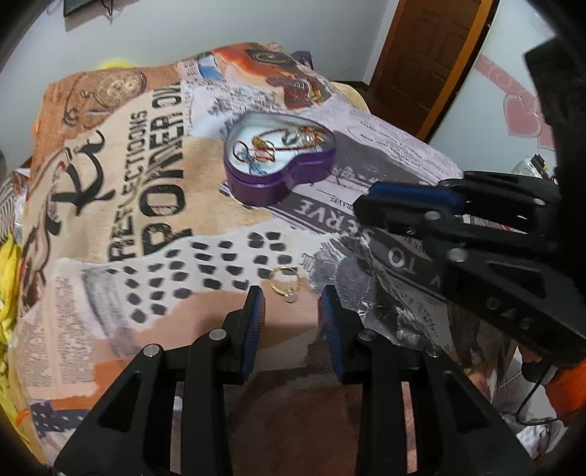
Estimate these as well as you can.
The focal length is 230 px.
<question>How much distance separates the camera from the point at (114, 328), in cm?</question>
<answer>8.7</answer>
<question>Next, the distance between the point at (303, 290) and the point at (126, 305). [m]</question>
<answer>0.113</answer>
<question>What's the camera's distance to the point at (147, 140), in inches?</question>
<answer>7.6</answer>
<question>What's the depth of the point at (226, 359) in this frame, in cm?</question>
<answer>6.9</answer>
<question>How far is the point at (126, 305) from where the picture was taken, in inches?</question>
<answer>4.0</answer>
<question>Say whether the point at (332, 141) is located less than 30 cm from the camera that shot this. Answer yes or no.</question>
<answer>yes</answer>
